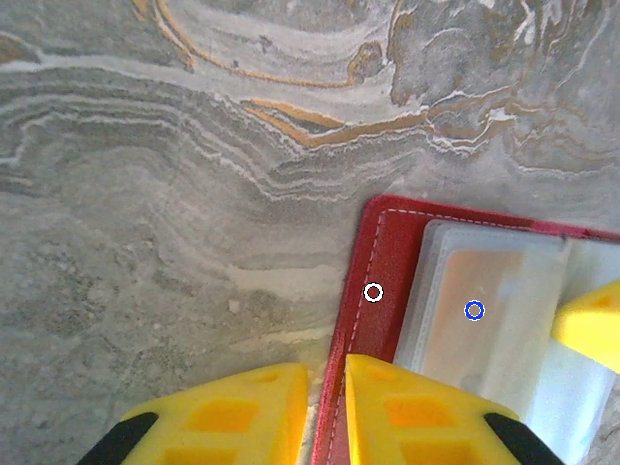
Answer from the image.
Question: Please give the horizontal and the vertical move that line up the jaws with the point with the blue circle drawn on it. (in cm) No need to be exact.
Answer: right: 4 cm, up: 1 cm

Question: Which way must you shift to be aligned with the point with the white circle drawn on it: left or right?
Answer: right

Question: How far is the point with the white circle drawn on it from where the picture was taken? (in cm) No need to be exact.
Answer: about 9 cm

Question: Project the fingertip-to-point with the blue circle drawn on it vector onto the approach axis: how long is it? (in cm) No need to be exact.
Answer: about 2 cm

